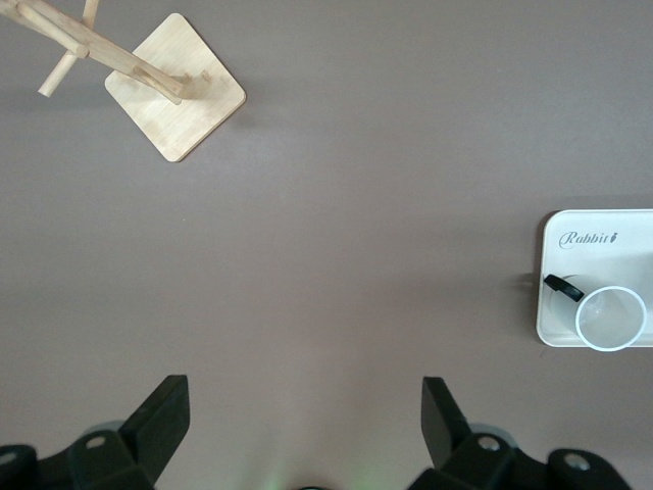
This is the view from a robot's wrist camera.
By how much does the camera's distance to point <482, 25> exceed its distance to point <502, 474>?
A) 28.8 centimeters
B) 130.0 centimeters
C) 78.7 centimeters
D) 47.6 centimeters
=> D
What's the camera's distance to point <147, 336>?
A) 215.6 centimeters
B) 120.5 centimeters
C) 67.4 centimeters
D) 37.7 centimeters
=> C
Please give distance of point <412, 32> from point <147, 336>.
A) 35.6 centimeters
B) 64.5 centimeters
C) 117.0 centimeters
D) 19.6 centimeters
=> B
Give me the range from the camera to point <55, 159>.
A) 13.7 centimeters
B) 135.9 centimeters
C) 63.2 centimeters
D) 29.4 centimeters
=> C
